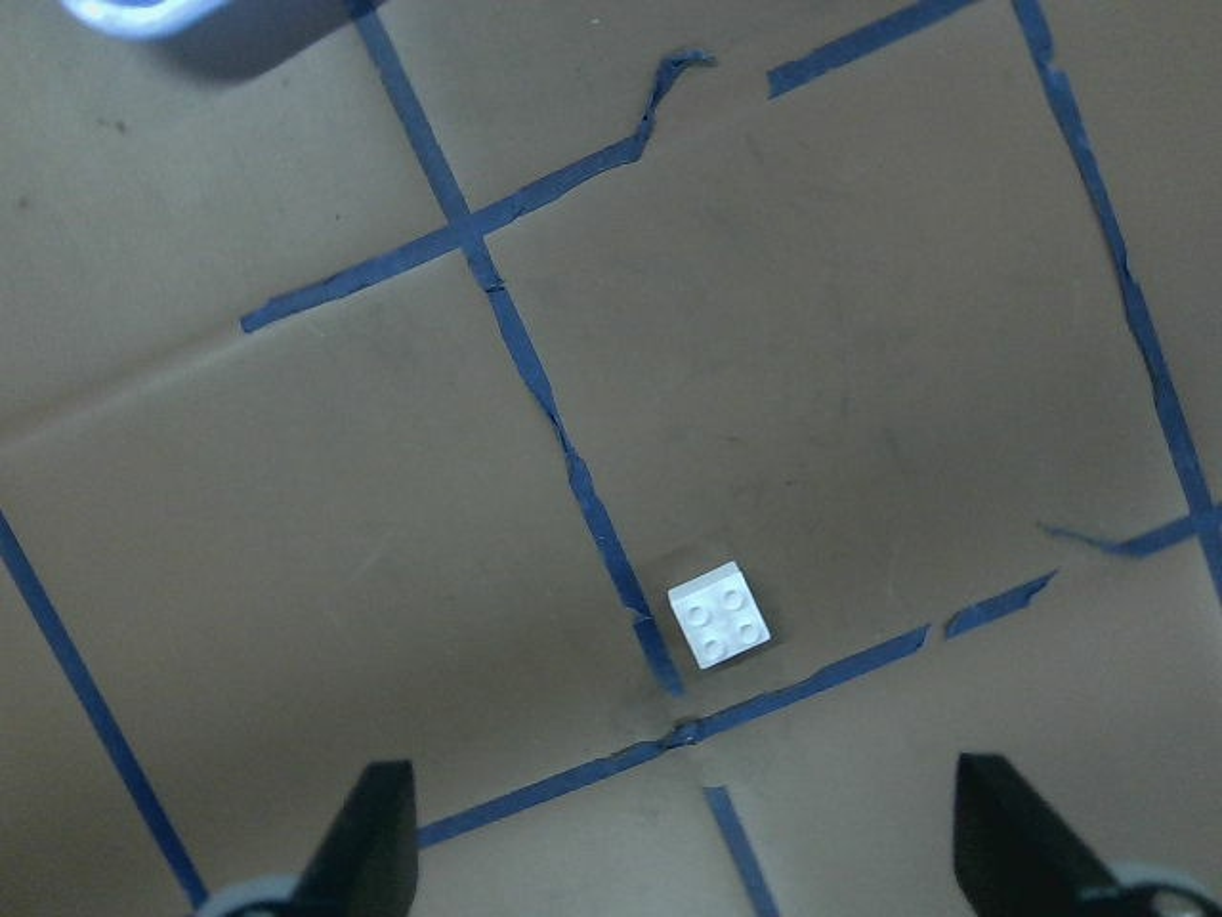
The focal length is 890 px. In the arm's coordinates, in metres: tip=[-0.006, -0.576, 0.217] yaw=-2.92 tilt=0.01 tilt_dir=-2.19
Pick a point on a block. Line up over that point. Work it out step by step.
Block: pixel (715, 606)
Going straight down, the gripper lands at: (640, 540)
Gap right in the picture ≈ 0.029 m
Gap up in the picture ≈ -0.024 m
Picture right, in the arm's axes = (cos(yaw), sin(yaw)) = (cos(-2.92), sin(-2.92)) = (-0.976, -0.220)
Picture up, in the arm's axes = (-sin(yaw), cos(yaw)) = (0.220, -0.976)
Move = gap right · picture right + gap up · picture up = 0.029 · (-0.976, -0.220) + (-0.024) · (0.220, -0.976) = (-0.034, 0.017) m
Goal = tip + move = (-0.006, -0.576) + (-0.034, 0.017) = (-0.040, -0.559) m
Length of the move = √((-0.034)² + 0.017²) = 0.038 m
Lined up to begin with (within 0.02 m)? 0.038 ≥ 0.02, so no
